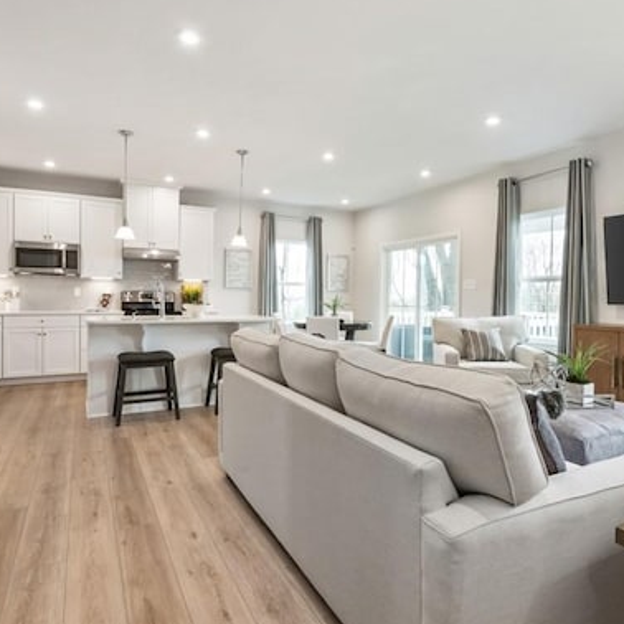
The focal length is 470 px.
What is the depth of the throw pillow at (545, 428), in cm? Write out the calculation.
Edges: (530, 391), (559, 473)
Actual size ≈ 26.8 cm
Size in pixels = sqrt((559 - 530)^2 + (473 - 391)^2) = 87 px
Depth = focal length * actual size / size in pixels = 470 * 26.8 / 87 = 144.8 cm
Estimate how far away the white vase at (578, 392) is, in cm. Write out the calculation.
Edges: (562, 394), (595, 394)
Actual size ≈ 20.4 cm
Size in pixels = 595 - 562 = 33 px
Depth = focal length * actual size / size in pixels = 470 * 20.4 / 33 = 290.5 cm
